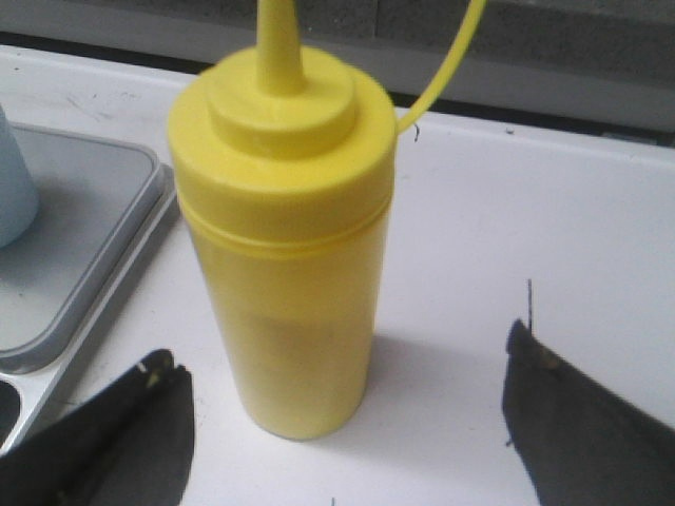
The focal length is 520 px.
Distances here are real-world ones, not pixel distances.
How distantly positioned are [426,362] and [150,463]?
201 mm

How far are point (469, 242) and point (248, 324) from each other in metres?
0.19

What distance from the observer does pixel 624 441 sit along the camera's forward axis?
7.1cm

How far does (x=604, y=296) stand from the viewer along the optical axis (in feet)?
0.97

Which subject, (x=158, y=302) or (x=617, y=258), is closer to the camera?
(x=158, y=302)

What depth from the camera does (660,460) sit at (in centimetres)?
6.5

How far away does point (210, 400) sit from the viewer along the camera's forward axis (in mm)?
251

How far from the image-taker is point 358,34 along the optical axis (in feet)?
1.19

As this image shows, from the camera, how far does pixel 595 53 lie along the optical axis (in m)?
0.34

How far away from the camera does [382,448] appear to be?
0.24 meters

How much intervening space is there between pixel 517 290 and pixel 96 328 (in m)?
0.23

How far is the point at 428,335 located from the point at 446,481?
73 millimetres

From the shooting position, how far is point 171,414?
0.299 ft

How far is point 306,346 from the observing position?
0.17 meters

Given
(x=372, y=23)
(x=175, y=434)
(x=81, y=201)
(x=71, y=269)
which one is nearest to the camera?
(x=175, y=434)

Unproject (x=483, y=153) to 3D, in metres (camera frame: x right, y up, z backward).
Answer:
(0.107, 0.063, -0.374)

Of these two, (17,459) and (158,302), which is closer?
(17,459)

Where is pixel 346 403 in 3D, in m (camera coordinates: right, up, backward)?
(0.005, -0.072, -0.231)

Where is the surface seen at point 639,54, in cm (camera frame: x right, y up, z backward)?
(19.1, 11.7, -32.8)

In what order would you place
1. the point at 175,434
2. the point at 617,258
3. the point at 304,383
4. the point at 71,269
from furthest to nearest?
1. the point at 617,258
2. the point at 71,269
3. the point at 304,383
4. the point at 175,434

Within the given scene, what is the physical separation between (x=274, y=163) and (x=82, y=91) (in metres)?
0.36

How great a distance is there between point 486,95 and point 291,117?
310mm

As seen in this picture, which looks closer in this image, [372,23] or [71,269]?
[71,269]
